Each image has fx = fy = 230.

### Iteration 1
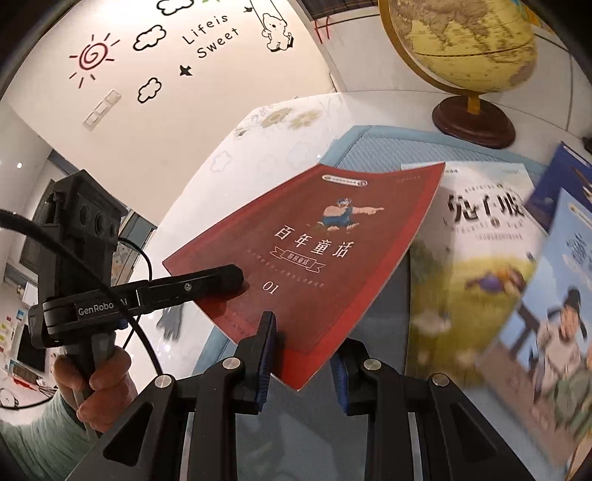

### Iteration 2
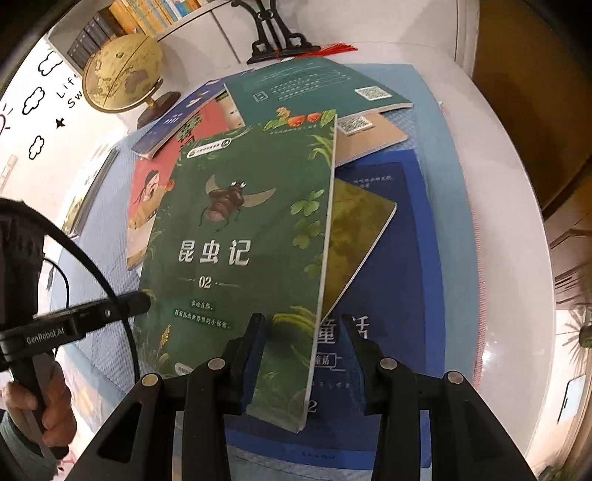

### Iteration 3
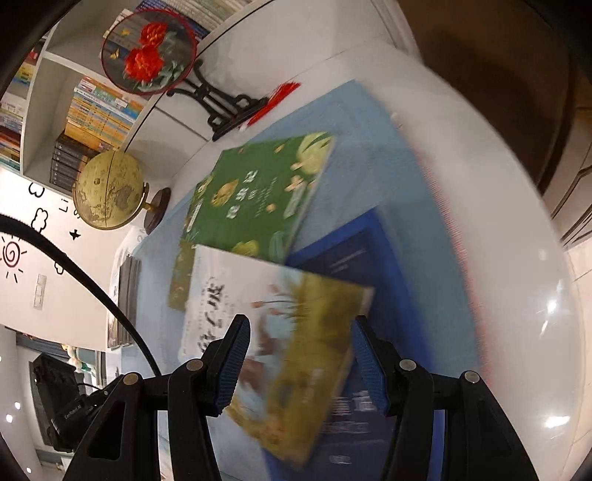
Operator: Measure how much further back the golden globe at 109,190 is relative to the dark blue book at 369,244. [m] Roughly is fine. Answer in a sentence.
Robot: Along the optical axis, the golden globe at 109,190 is offset behind the dark blue book at 369,244 by 0.18 metres.
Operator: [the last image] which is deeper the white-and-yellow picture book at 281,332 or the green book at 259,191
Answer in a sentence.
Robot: Of the two, the white-and-yellow picture book at 281,332 and the green book at 259,191, the farther is the green book.
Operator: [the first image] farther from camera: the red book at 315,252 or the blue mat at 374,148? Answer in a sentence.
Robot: Seen from the camera, of the red book at 315,252 and the blue mat at 374,148 the further one is the blue mat.
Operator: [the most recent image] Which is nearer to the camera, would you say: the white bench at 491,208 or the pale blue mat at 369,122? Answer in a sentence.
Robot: From the camera's viewpoint, the closer of the white bench at 491,208 and the pale blue mat at 369,122 is the white bench.
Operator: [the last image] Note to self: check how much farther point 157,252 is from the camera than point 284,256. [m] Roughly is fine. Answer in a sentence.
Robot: The front-to-back separation from point 284,256 back to point 157,252 is 0.21 metres.
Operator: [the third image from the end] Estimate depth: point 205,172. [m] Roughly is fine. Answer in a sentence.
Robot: Point 205,172 lies at roughly 0.51 metres from the camera.
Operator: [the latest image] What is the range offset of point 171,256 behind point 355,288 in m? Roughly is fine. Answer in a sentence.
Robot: Point 171,256 is farther from the camera than point 355,288 by 0.21 metres.
